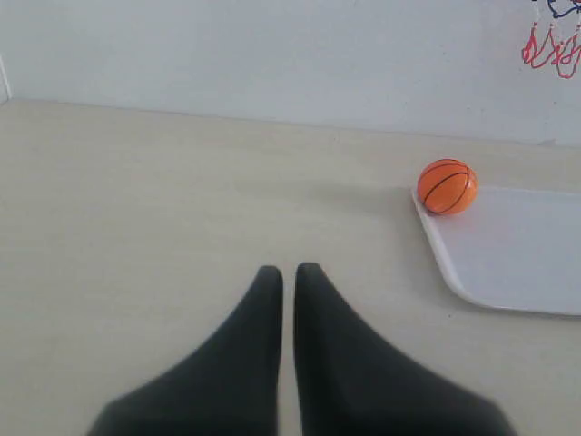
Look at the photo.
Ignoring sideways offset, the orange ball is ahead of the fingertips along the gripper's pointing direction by 34 centimeters.
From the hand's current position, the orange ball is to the right.
